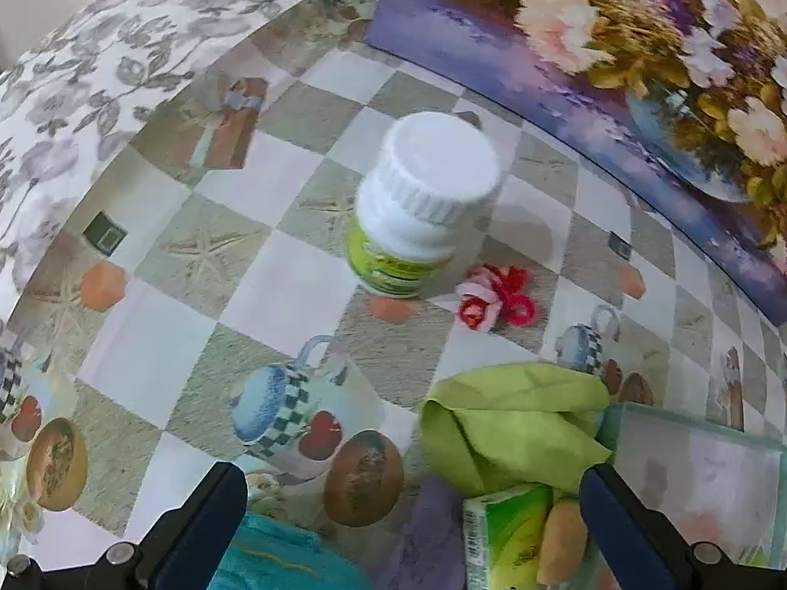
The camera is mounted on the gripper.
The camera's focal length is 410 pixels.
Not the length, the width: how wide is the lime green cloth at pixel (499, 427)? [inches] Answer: 2.5
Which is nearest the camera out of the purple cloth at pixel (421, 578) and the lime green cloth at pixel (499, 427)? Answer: purple cloth
